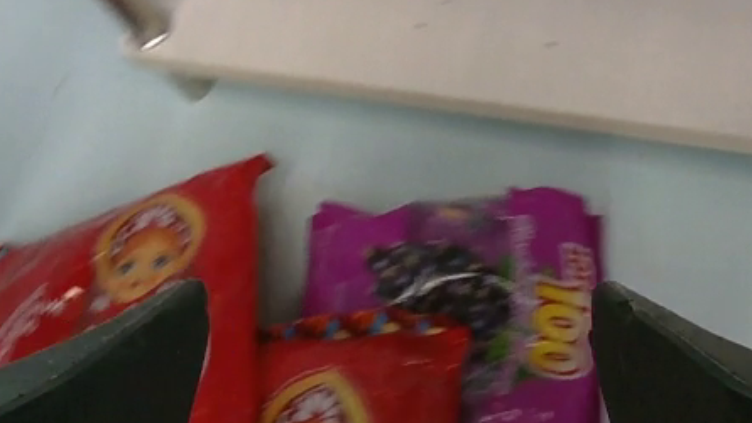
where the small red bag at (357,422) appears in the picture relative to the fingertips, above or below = below
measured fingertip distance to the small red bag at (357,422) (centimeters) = 14.5
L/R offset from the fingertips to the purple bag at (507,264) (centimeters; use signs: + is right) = +5.3
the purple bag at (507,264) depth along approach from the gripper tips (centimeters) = 10.2
